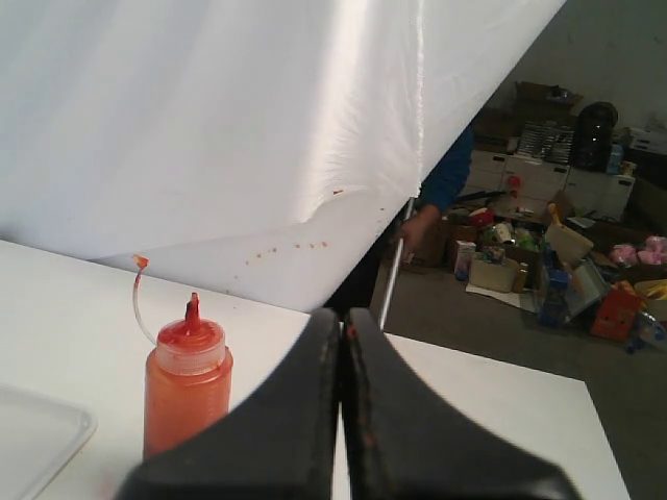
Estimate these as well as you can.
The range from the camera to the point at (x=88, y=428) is 545 millimeters.
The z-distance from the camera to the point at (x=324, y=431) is 67 millimeters.
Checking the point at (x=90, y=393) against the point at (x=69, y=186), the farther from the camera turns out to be the point at (x=69, y=186).
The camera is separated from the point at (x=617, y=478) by 613 millimeters.
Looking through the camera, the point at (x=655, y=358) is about 2511 millimeters away.
